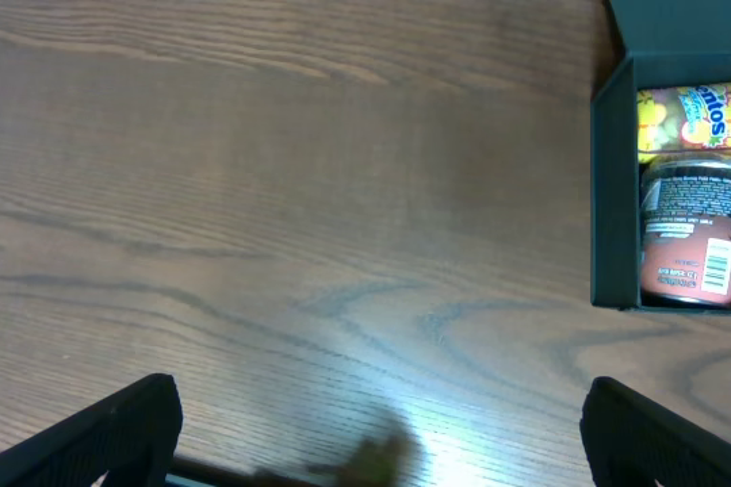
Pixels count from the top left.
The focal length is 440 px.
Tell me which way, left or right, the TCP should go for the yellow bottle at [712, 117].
right
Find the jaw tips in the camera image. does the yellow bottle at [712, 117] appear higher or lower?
higher
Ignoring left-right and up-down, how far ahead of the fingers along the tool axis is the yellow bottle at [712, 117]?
25.6cm
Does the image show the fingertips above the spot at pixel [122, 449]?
yes
